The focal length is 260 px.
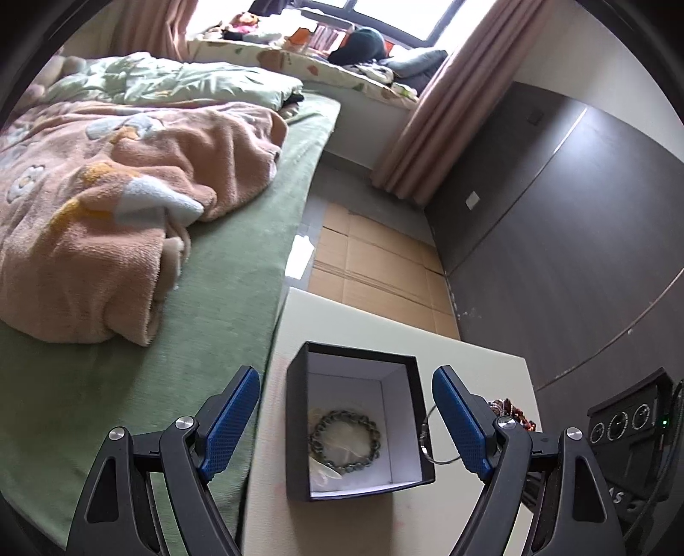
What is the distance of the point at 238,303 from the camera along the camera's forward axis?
0.252 m

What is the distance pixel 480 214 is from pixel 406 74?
1.052 metres

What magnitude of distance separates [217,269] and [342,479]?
0.241 metres

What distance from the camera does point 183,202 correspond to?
22.2 centimetres

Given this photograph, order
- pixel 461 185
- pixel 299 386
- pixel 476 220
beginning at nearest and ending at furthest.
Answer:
1. pixel 299 386
2. pixel 476 220
3. pixel 461 185

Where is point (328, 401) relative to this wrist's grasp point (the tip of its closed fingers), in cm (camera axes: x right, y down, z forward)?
(-1.4, 6.0, 9.6)

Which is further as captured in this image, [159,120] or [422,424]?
[159,120]

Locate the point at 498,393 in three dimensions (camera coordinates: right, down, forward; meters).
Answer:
(0.230, 0.143, 0.326)

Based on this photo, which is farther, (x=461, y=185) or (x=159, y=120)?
(x=461, y=185)

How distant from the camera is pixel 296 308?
0.909 ft

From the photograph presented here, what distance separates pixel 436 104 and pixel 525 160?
0.572 m

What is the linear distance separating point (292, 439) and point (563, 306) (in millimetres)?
862

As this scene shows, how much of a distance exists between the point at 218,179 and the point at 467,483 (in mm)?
484

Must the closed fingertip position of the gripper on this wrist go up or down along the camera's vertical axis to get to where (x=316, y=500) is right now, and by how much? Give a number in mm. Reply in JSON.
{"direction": "down", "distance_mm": 87}

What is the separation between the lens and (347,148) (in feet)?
4.846

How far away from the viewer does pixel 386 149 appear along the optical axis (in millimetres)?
1424

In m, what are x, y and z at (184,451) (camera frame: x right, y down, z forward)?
(-0.047, 0.045, 0.058)

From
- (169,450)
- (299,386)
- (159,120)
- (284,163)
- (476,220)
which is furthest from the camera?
(476,220)

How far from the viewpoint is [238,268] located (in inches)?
10.85

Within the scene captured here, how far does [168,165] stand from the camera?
0.233 metres

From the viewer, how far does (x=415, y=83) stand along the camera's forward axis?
3.962ft

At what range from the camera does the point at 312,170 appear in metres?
0.525

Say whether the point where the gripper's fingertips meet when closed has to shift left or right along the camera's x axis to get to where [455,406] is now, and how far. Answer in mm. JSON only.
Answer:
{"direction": "right", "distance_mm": 43}

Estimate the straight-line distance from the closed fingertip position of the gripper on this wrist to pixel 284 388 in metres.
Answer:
0.114

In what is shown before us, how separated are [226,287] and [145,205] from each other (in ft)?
0.397

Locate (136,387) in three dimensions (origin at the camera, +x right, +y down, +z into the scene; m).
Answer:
(-0.171, 0.074, 0.157)

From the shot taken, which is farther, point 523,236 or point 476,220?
point 476,220
